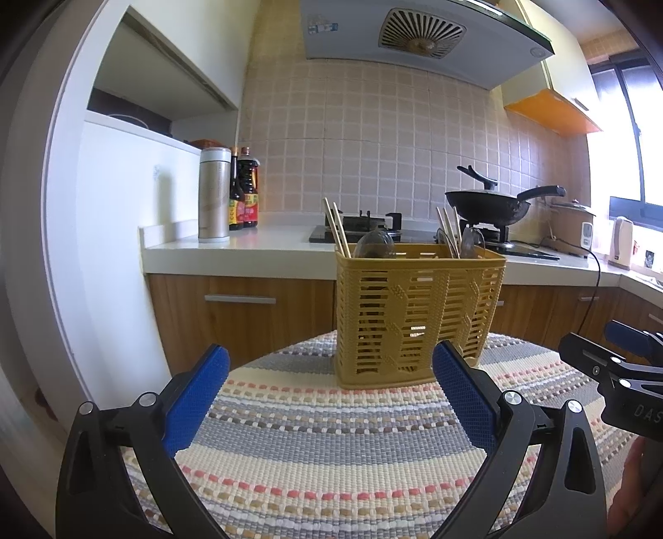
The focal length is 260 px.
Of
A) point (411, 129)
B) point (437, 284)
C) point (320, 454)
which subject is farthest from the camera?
point (411, 129)

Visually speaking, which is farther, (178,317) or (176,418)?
(178,317)

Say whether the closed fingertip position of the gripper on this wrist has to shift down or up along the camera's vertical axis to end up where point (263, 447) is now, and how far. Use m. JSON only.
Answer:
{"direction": "down", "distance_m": 0.112}

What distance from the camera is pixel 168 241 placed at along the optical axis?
49.3 cm

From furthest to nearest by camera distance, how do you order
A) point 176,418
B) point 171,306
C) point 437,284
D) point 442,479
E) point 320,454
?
point 171,306 → point 437,284 → point 320,454 → point 442,479 → point 176,418

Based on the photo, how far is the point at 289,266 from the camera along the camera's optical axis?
16.56 inches

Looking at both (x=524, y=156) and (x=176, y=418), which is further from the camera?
(x=524, y=156)

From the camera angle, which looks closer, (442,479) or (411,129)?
(442,479)

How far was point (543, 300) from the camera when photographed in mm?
471

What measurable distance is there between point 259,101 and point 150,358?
0.992m

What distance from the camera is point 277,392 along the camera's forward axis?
0.802 ft

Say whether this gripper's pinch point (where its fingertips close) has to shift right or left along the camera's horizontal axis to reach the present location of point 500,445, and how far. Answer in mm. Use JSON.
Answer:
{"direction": "right", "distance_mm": 45}

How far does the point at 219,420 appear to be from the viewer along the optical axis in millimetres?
196

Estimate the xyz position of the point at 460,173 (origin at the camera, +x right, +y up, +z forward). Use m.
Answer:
(0.553, 0.434, 0.935)

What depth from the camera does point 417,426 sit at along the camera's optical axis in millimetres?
196

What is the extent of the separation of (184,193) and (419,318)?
2.053 ft

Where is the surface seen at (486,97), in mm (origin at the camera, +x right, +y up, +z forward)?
(738, 844, 826)

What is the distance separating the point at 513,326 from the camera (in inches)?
19.19

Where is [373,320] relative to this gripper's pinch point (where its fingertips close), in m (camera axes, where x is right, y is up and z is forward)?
(0.039, -0.008, 0.099)

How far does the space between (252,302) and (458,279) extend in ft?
1.138

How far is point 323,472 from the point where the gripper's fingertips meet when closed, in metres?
0.120

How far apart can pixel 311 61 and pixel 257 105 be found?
30.6 centimetres

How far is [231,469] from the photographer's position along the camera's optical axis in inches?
5.78

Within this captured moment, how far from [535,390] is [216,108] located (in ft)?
3.994

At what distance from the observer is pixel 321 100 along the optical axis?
85.4 centimetres

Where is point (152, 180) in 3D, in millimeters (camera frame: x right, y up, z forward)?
(-382, 200, 416)

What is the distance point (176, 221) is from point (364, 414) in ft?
1.935
